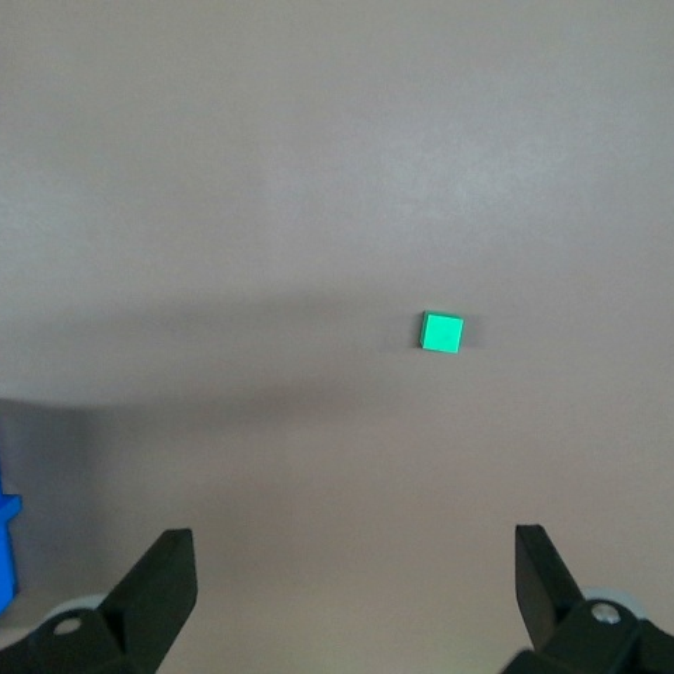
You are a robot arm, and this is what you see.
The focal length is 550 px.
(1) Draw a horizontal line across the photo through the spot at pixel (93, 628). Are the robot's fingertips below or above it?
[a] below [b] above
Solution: [b]
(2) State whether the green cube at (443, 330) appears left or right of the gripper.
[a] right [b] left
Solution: [a]
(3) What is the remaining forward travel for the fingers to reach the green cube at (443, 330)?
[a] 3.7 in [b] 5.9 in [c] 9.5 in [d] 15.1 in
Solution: [d]
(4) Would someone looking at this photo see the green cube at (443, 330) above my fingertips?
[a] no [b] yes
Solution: [b]
